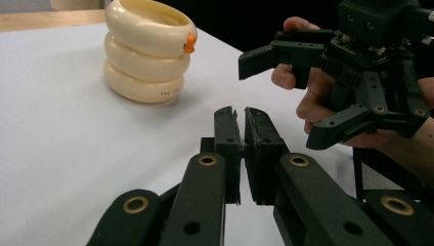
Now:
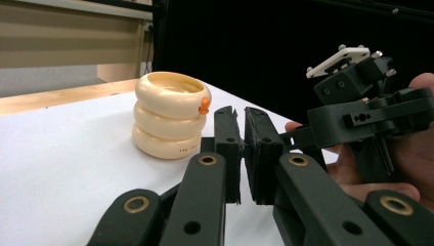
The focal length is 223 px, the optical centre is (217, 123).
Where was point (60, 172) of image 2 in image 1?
[17, 114]
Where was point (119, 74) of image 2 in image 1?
[79, 3]
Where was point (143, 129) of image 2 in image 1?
[118, 68]
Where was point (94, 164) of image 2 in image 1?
[60, 106]
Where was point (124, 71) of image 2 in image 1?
[85, 1]
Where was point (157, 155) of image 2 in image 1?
[134, 98]
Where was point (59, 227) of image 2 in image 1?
[25, 175]
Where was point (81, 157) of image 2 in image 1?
[42, 97]
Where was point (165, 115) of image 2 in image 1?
[144, 51]
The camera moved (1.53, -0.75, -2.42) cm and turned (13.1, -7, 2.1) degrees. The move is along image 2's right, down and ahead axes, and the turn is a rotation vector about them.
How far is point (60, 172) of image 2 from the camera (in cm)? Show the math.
In image 1: (17, 114)
Lens distortion: small
With the camera's turn undone = (17, 114) rotated by (-13.1, 7, -2.1) degrees = (59, 170)
Parallax in y = 170 − 172 = -2 px, too small to triangulate
Depth by eye ≈ 24.8 cm
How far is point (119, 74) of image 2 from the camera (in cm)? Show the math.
In image 1: (79, 3)
Lens distortion: small
With the camera's turn undone = (79, 3) rotated by (-13.1, 7, -2.1) degrees = (121, 71)
Parallax in y = 71 − 74 = -3 px, too small to triangulate
Depth by eye ≈ 180.3 cm
